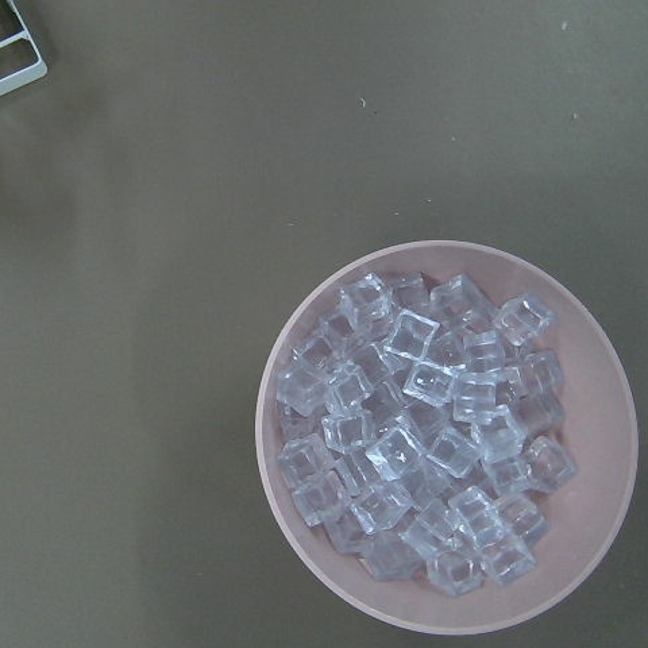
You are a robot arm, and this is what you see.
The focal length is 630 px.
Question: Would it be wrong to call the ice near column 525, row 316 the smaller one compared with the round pink bowl near column 585, row 512?
A: yes
B: no
Answer: B

Question: Could the robot's hand less easily wrap fully around the round pink bowl near column 585, row 512 than around the ice near column 525, row 316?
A: yes
B: no
Answer: A

Question: Does the ice near column 525, row 316 lie within pixel columns width / 2 to width?
A: yes
B: no
Answer: A

Question: Scanning the photo from its right edge to its left, does the centre come before or after the round pink bowl near column 585, row 512?
A: after
B: before
Answer: A

